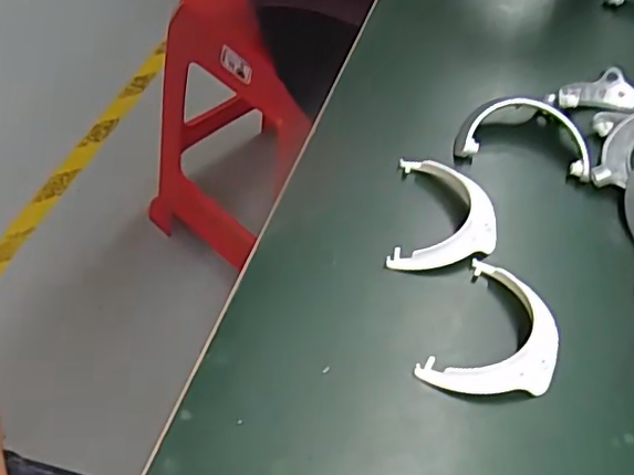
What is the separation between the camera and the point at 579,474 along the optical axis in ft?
0.859

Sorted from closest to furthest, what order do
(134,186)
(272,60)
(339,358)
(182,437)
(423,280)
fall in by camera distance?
(182,437)
(339,358)
(423,280)
(272,60)
(134,186)

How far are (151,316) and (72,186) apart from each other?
29.3cm

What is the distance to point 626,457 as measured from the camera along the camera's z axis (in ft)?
0.871

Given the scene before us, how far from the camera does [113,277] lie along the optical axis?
1.266 metres

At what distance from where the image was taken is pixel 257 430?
0.835ft

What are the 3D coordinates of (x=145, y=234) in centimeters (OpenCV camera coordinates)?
(-32.7, -0.5, 124.9)

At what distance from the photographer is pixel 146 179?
123.6 centimetres

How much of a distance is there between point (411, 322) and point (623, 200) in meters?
0.142

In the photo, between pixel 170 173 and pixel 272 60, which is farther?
pixel 170 173

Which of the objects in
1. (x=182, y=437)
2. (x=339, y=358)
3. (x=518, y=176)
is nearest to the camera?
(x=182, y=437)

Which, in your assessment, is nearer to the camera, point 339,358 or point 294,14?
point 339,358

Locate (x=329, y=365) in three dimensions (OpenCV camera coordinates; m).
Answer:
(0.005, 0.053, 0.272)

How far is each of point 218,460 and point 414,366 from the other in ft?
0.290

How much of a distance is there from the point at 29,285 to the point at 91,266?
4.93 inches

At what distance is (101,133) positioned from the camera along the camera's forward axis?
1.353 m

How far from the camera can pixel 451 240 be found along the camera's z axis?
12.10 inches

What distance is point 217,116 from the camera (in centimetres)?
123.5

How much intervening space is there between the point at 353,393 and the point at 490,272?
92 mm

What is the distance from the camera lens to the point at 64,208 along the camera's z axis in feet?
4.120

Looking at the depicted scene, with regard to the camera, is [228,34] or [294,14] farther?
[228,34]

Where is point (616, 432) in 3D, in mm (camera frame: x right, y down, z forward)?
(124, 81, 270)

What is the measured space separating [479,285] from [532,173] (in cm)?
8.9
